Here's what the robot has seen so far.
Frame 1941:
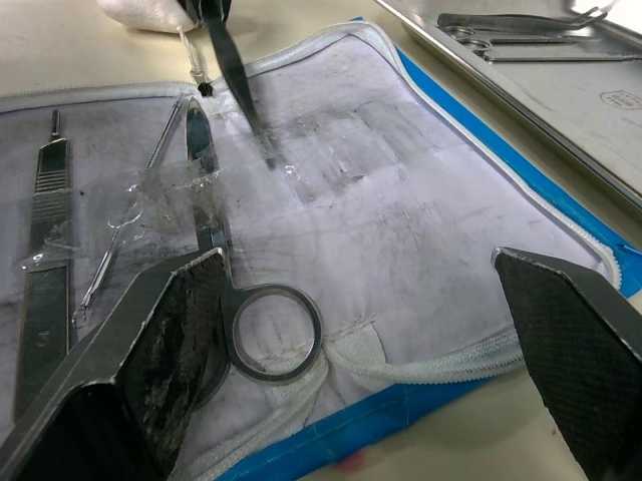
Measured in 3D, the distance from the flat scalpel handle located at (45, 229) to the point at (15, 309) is 2.5 cm.
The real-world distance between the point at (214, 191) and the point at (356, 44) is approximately 11.7 cm.
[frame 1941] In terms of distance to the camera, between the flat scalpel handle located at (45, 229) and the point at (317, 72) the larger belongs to the point at (317, 72).
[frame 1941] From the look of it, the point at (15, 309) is 9.4 cm from the camera.
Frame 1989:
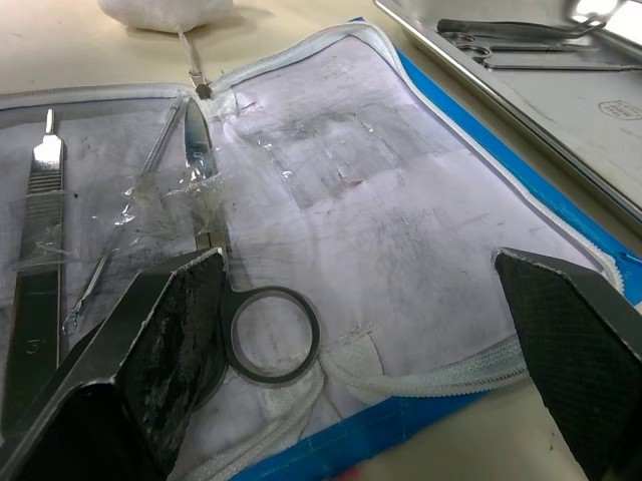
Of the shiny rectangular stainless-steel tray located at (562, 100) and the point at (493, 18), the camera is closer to the shiny rectangular stainless-steel tray located at (562, 100).
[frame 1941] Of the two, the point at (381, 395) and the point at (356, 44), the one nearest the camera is the point at (381, 395).
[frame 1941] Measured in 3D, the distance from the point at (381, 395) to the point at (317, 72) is 14.3 cm.
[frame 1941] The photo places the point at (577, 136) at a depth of 14.4 cm.
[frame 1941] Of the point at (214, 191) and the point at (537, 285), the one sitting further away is the point at (214, 191).
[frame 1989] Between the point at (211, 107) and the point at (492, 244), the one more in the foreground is the point at (492, 244).
